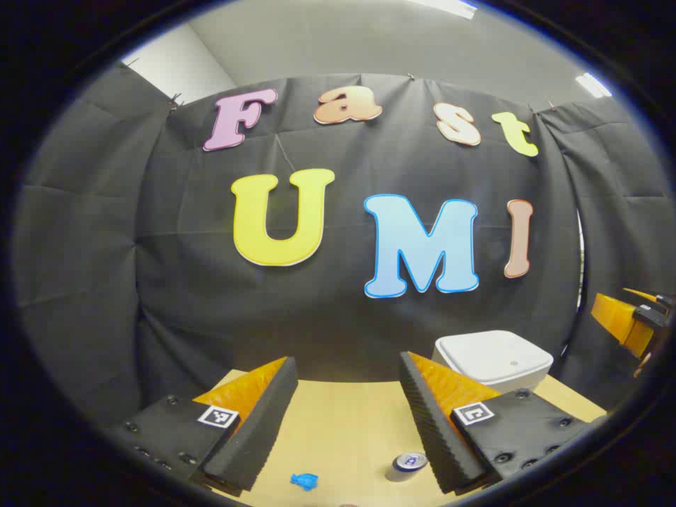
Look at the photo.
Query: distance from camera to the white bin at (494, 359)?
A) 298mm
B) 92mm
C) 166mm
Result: A
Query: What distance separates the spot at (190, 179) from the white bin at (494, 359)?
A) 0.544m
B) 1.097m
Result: B
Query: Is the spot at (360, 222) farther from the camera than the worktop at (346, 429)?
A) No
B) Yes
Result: B
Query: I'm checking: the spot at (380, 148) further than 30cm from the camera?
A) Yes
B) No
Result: A
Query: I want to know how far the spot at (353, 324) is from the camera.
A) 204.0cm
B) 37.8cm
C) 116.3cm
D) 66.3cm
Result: D
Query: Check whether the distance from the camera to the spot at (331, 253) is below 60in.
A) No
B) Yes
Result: B
